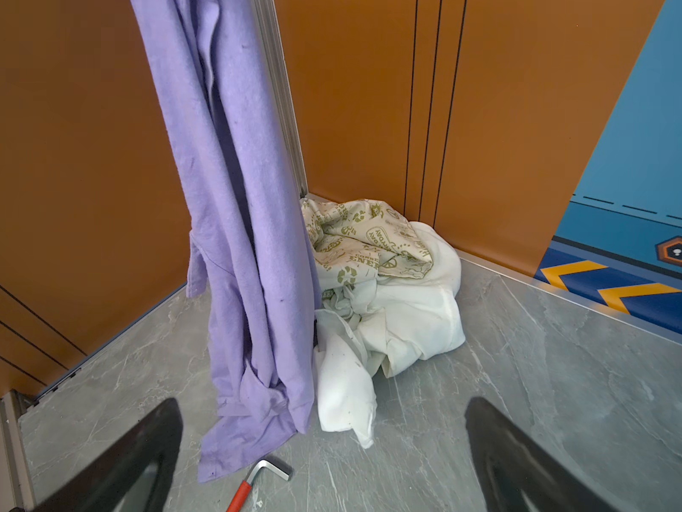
**Question:** How far back from the lens is the point at (67, 397)?
**Answer:** The camera is 466 mm from the point at (67, 397).

**Question:** Which is further into the scene, the point at (437, 484) or the point at (195, 429)?
**Answer:** The point at (195, 429) is further away.

**Question:** the camera and the point at (638, 427) less than 160 mm apart? Return a boolean.
**Answer:** False

**Question:** What is the distance between the camera and the point at (484, 124)?
**Answer:** 474 mm or so.

**Question:** Need depth of the point at (437, 478) from the camera.
**Answer:** About 358 mm.

**Question:** The point at (67, 397) is how far from the point at (638, 427)?
**Answer:** Roughly 833 mm.

**Question:** How far away from the viewer does the point at (131, 338) sit?
**Answer:** It's roughly 536 mm from the lens.

